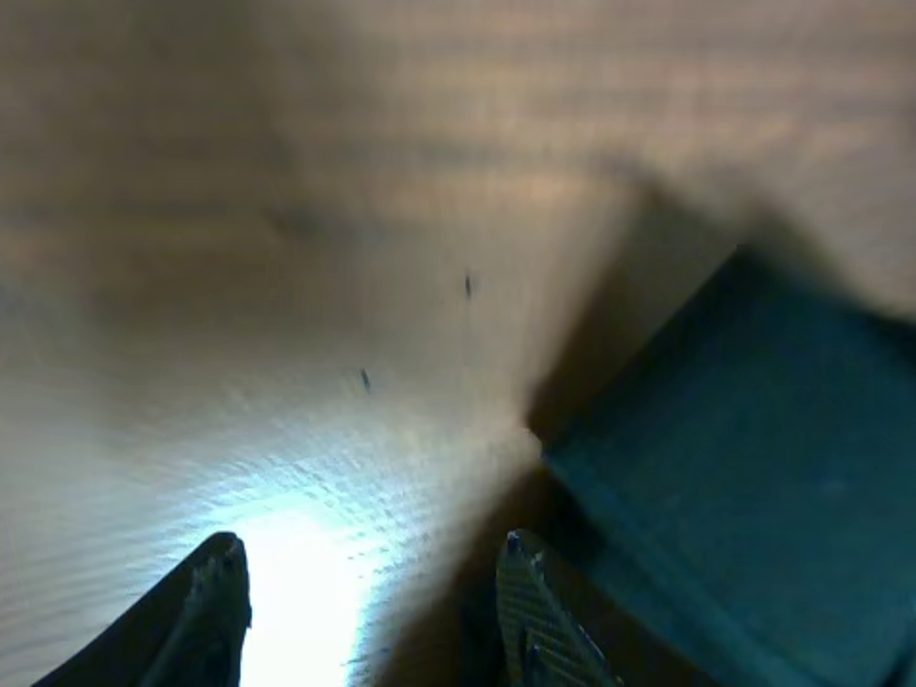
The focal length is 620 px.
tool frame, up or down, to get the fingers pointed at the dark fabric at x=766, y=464 down
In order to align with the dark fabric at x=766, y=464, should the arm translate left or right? right
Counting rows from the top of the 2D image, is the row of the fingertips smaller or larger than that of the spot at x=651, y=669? smaller
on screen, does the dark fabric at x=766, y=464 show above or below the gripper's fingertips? above
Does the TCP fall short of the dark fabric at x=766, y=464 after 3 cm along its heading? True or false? true
